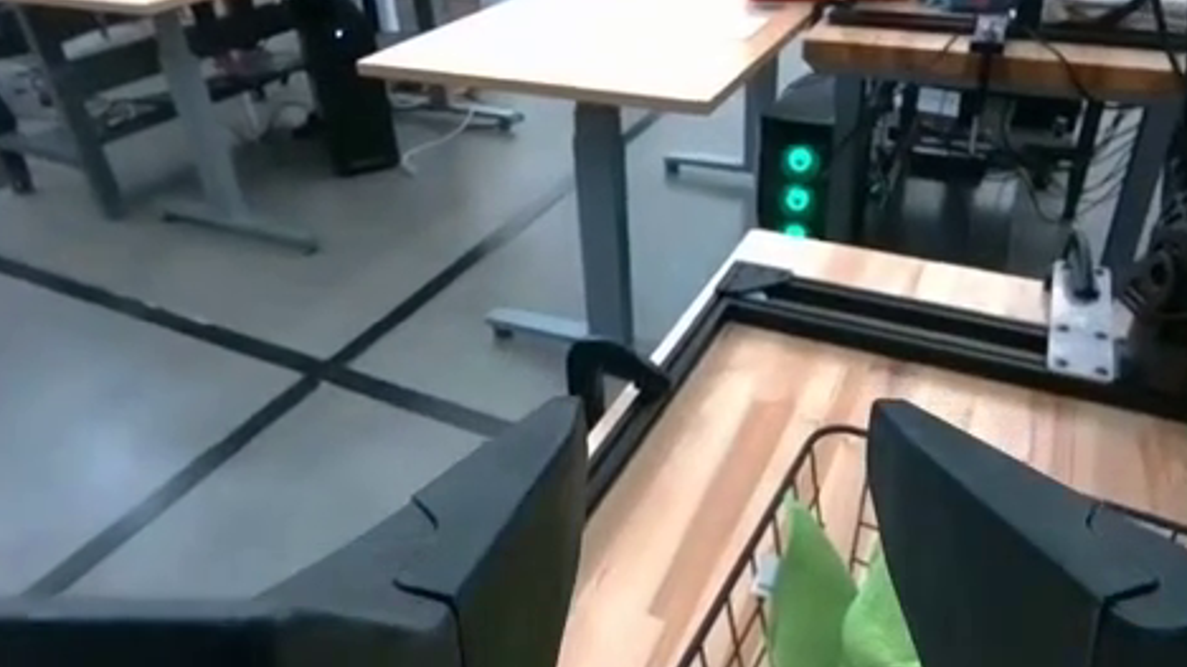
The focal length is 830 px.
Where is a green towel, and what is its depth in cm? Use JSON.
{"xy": [812, 594], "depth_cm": 40.0}
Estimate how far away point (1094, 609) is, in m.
0.060
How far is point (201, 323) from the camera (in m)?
2.408
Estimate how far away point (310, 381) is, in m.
2.153
